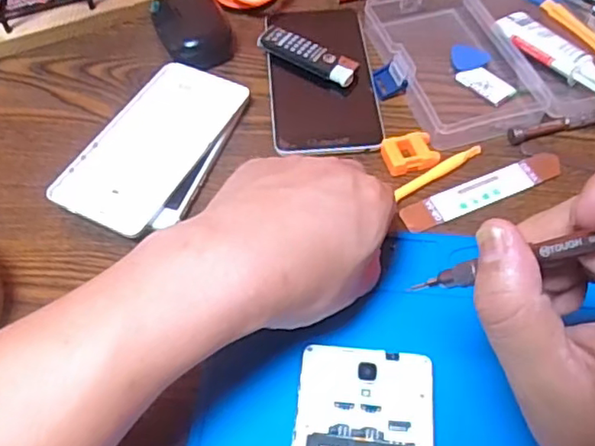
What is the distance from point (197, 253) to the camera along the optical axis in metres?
0.242

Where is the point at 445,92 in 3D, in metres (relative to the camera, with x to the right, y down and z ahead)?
(0.111, -0.098, 0.447)

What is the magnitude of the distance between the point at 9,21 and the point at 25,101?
2.92 inches

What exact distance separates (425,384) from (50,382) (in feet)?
0.616

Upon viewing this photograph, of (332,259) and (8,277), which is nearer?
(332,259)

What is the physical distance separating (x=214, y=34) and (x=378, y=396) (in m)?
0.302

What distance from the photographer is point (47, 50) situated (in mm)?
491

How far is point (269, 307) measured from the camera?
252mm

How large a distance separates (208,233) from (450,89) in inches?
10.62

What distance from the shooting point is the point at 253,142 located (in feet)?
1.389

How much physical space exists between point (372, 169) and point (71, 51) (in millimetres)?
268

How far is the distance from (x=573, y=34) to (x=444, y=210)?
202mm

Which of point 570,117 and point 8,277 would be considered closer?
point 8,277

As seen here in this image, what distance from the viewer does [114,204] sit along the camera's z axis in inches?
15.08

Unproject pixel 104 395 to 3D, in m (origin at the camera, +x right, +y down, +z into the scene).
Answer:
(-0.069, 0.062, 0.216)

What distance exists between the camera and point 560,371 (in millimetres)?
196

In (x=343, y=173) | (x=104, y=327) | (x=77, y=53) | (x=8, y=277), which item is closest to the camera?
(x=104, y=327)

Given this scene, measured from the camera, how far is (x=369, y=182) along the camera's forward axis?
0.989 feet

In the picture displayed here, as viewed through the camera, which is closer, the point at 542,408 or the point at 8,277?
the point at 542,408

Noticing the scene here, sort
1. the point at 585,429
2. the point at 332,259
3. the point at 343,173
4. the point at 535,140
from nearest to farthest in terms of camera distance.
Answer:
the point at 585,429
the point at 332,259
the point at 343,173
the point at 535,140

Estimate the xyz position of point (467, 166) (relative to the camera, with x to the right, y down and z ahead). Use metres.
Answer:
(0.115, -0.039, 0.406)

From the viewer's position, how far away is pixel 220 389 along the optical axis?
32.0cm

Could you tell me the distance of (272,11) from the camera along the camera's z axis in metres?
0.510
